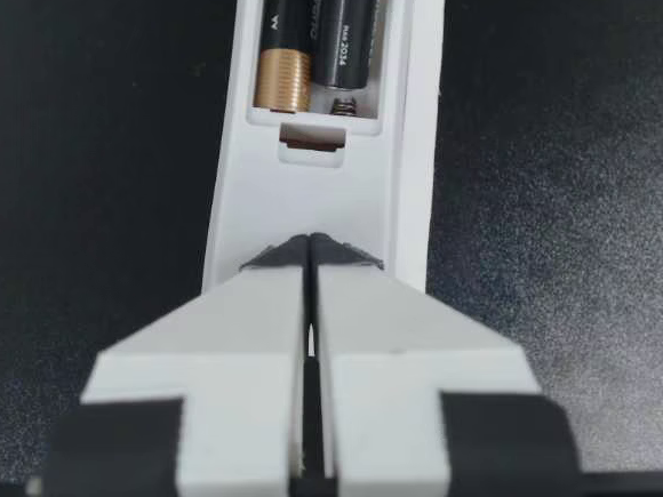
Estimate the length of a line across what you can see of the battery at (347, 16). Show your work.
Physical span: about 1.3 cm
Edges: (320, 14), (375, 20)
Apparent span = sqrt((375 - 320)^2 + (20 - 14)^2) = 55 px
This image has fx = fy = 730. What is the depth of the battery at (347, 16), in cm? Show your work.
Depth = focal length * physical span / apparent span = 730 * 1.3 / 55 = 17.3 cm
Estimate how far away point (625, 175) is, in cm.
20.6
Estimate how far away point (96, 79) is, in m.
0.206
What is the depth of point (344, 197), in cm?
17.7
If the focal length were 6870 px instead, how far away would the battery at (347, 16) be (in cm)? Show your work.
Depth = focal length * physical span / apparent span = 6870 * 1.3 / 55 = 162.4 cm
